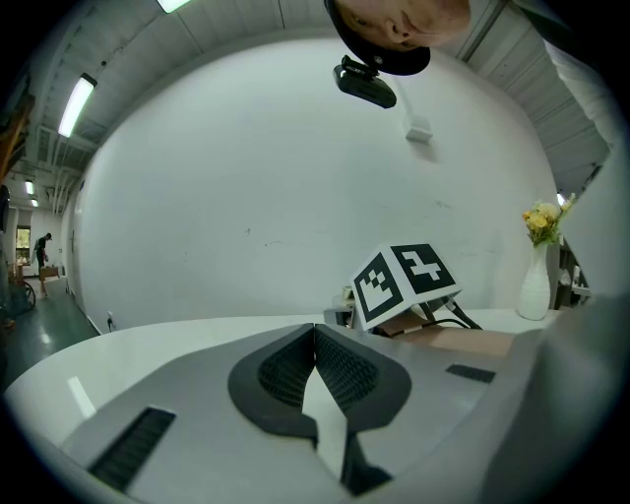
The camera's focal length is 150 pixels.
Q: How far apart, point to point, are the surface at (355, 138) and the surface at (255, 231)?
A: 40.6 centimeters
Q: Please report the distance between the lens and the surface at (248, 310).
A: 41.0 centimeters
Q: Say the depth of the surface at (267, 140).
A: 39.2 centimeters
Q: What is the depth value of the surface at (418, 207)?
A: 36.7 centimeters
